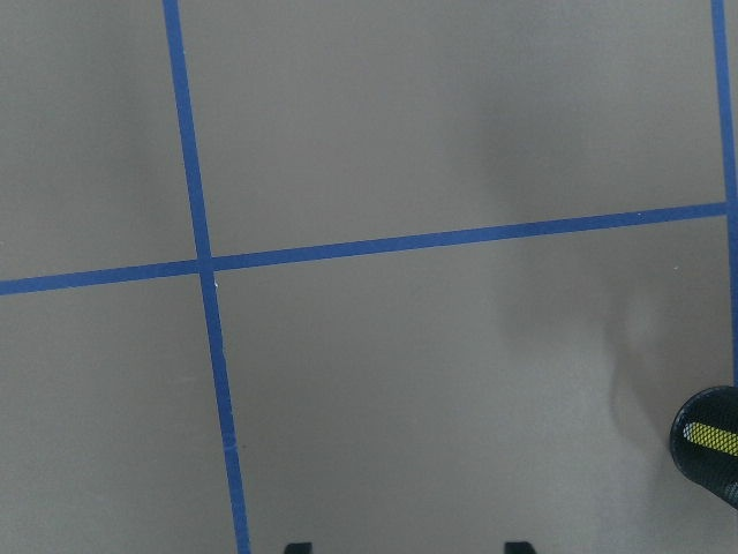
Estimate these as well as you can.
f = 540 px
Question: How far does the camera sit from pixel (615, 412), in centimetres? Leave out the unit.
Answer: 41.7

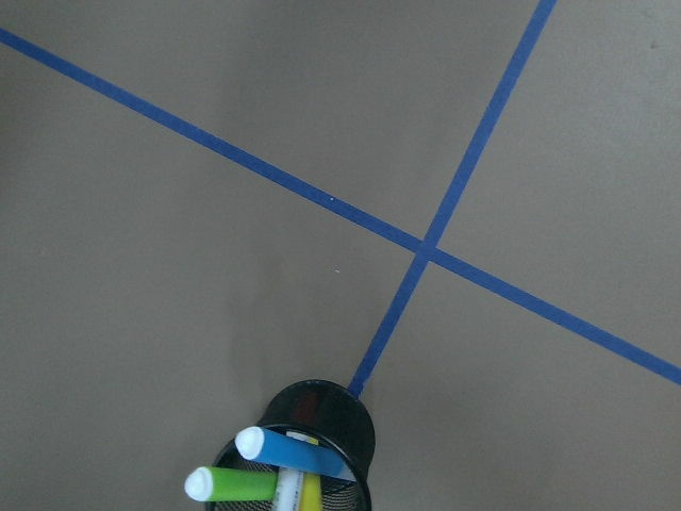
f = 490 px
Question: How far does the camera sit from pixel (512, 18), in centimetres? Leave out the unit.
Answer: 33.1

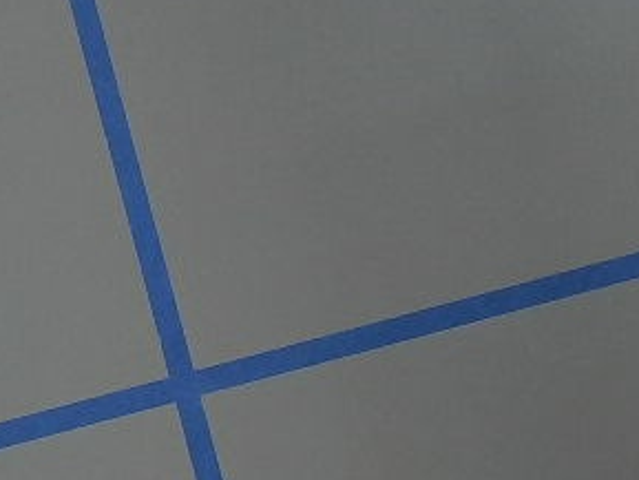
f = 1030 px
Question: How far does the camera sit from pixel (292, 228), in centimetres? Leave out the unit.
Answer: 41.2

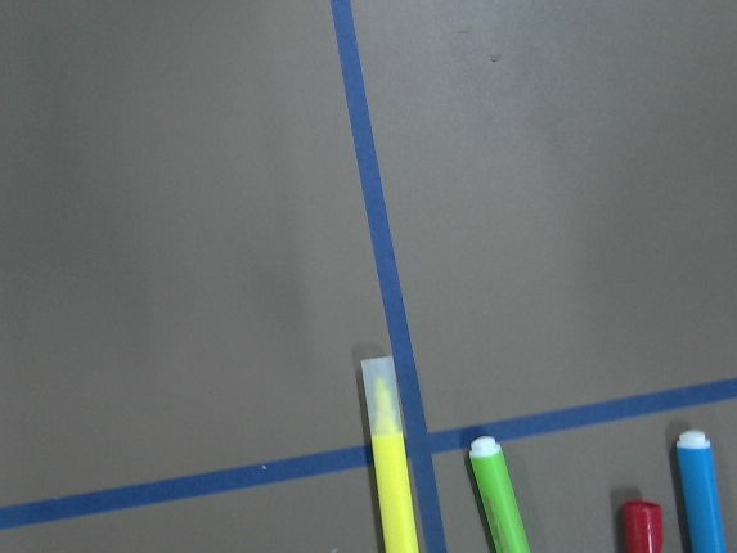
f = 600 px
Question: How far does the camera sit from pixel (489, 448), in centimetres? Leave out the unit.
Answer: 28.0

